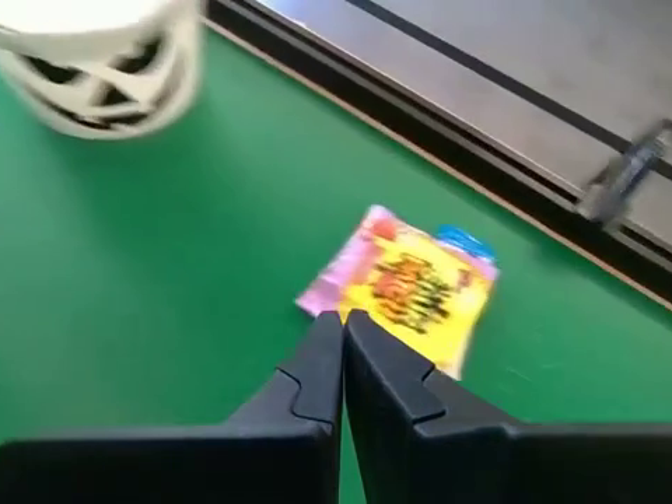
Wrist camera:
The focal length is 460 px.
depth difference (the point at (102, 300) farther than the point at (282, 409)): 16.1 cm
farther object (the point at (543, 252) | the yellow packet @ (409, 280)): the point at (543, 252)
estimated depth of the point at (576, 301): 26.4 cm
